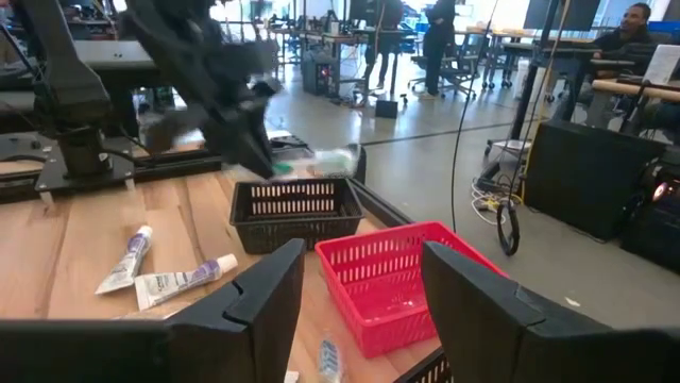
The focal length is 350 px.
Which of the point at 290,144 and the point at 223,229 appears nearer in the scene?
the point at 223,229

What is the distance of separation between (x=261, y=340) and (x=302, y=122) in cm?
379.3

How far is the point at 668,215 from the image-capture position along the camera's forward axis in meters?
1.721

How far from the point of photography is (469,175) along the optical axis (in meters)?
2.710

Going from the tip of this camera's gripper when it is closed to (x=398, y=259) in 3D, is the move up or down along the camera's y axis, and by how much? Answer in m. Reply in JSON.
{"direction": "down", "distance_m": 0.054}

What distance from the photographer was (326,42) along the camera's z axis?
4.425 metres

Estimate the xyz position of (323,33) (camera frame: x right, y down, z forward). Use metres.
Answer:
(-0.174, -2.005, 4.334)

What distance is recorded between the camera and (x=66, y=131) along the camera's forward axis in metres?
0.489

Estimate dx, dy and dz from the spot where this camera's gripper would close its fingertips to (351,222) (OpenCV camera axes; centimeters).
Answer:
(0.6, 1.7, 30.3)

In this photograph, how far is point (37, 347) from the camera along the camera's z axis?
0.111 ft

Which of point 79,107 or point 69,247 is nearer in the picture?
point 69,247

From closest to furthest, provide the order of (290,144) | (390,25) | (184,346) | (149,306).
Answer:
(184,346) → (149,306) → (290,144) → (390,25)

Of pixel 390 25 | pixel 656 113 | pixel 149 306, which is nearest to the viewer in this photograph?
pixel 149 306

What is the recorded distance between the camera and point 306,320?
32.7 cm

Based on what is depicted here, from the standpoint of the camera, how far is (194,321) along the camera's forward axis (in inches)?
2.24

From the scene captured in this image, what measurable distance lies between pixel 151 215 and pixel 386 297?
0.342 metres

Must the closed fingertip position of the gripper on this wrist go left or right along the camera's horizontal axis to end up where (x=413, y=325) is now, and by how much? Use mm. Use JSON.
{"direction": "right", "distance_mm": 52}

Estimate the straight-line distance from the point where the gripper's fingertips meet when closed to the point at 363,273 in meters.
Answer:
0.273

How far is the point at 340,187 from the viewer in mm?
493

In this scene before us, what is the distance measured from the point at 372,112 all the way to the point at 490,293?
4352 millimetres

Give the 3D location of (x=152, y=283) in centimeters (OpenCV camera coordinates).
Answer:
(-18.7, 9.2, 34.7)

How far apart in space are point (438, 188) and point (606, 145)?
39.07 inches

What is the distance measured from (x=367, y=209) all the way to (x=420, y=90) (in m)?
4.840

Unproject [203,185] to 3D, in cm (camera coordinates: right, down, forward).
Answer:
(-22.0, -1.2, 56.7)

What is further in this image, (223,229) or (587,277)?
(587,277)

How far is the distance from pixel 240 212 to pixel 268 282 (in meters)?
0.381

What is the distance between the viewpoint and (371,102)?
4.569 meters
